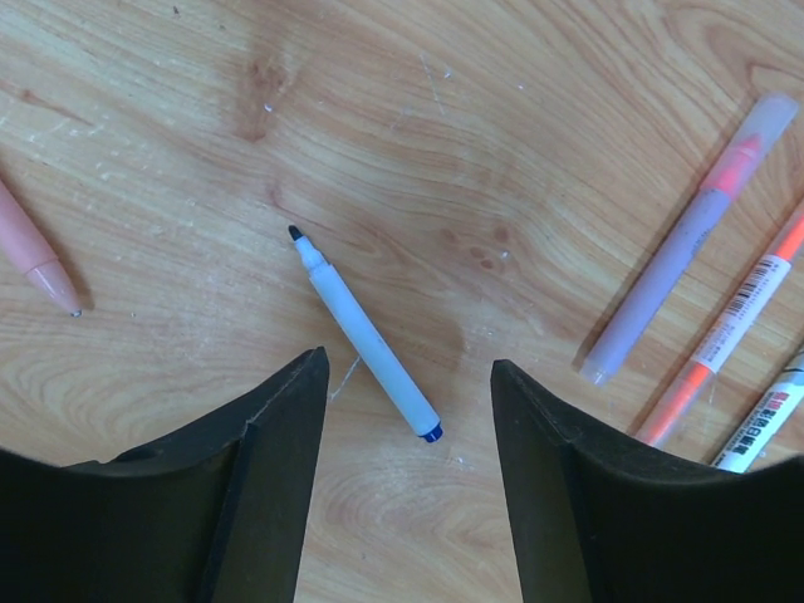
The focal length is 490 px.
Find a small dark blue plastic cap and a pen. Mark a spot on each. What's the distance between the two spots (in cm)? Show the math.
Small dark blue plastic cap: pixel (434, 436), depth ≈ 17.1 cm
Pen: pixel (771, 113), depth ≈ 16.9 cm
Difference in the image plane ≈ 16.3 cm
Depth difference = 17.1 − 16.9 = 0.2 cm
Straight-line distance = √(difference in the image plane² + depth difference²) = √(16.3² + 0.2²) = 16.3 cm
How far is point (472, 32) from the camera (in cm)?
16.1
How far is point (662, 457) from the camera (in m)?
0.077
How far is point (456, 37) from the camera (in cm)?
16.0
